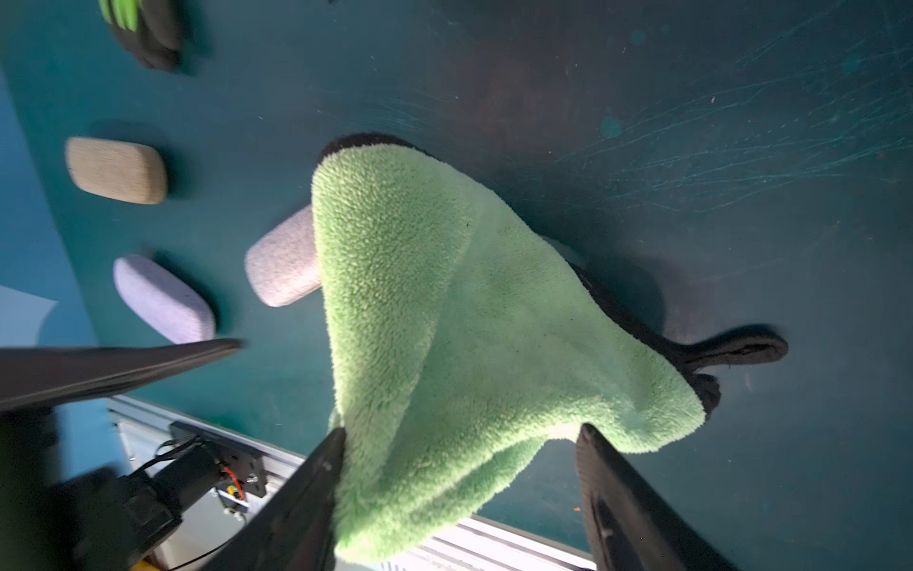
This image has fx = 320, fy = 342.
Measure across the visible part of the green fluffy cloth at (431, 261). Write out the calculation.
Real size ≈ 12.4 cm
Opposite edges: (383, 143), (517, 473)
Size in pixels = √((517 - 383)² + (473 - 143)²) = 356 px
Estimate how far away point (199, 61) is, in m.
0.31
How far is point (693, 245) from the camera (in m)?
0.20
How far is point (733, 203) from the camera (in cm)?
18.7
